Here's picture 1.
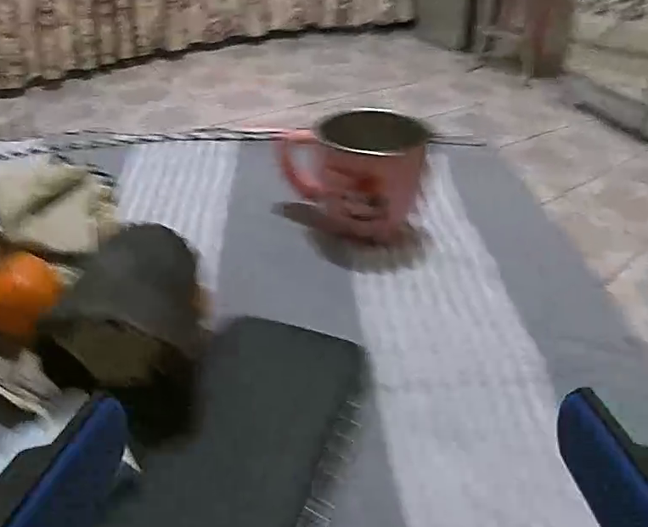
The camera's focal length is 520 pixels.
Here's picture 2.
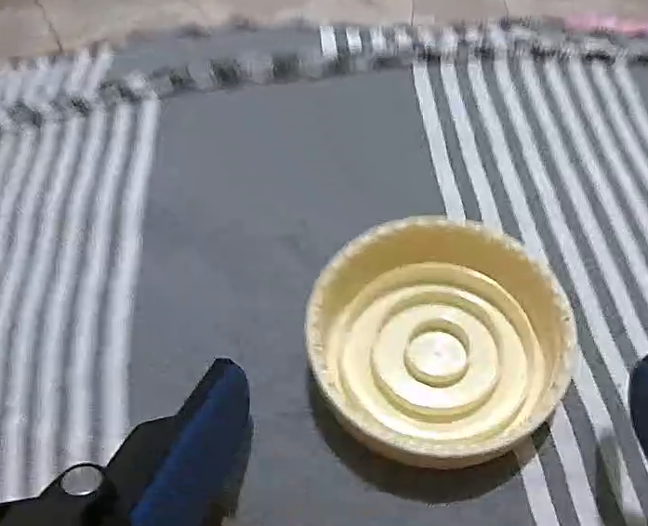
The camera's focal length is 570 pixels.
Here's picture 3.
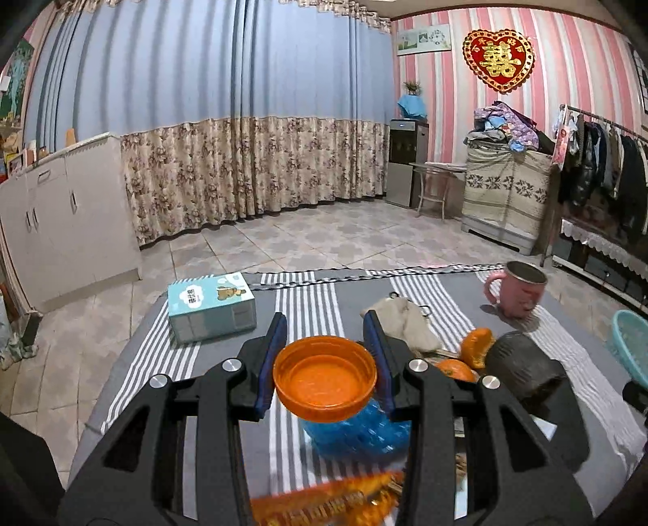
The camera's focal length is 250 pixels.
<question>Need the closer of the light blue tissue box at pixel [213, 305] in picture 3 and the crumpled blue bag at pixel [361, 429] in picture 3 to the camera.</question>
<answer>The crumpled blue bag.</answer>
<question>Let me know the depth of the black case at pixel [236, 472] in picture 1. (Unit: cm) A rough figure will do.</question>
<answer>20 centimetres.</answer>
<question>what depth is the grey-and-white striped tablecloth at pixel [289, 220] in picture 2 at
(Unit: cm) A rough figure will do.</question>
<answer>17 centimetres.</answer>
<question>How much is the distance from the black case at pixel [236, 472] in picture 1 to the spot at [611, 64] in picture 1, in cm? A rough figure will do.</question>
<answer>215 centimetres.</answer>
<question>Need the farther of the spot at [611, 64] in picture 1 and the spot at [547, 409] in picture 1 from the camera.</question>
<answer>The spot at [611, 64] in picture 1.</answer>
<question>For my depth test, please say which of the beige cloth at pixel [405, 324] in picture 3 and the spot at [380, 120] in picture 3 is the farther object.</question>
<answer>The spot at [380, 120] in picture 3.</answer>
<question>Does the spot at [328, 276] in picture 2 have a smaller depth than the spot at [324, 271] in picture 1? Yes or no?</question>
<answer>Yes.</answer>
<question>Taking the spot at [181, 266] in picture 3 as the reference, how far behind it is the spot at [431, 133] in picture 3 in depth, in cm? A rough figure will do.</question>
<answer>102 centimetres.</answer>
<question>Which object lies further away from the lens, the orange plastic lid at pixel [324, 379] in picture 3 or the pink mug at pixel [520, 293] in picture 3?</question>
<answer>The pink mug.</answer>
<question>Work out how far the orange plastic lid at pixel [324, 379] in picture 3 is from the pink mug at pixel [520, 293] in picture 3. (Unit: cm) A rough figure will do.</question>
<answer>34 centimetres.</answer>
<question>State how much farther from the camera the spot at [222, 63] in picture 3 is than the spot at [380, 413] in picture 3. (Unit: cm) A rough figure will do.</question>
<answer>135 centimetres.</answer>
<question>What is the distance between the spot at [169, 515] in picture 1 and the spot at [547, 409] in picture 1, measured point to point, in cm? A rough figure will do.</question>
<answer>19 centimetres.</answer>
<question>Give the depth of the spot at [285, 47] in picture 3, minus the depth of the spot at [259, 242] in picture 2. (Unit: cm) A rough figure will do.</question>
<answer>157 centimetres.</answer>
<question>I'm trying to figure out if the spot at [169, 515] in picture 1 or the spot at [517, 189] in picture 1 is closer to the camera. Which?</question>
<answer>The spot at [169, 515] in picture 1.</answer>
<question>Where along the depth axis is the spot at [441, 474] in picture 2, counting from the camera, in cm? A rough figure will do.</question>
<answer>12 centimetres.</answer>
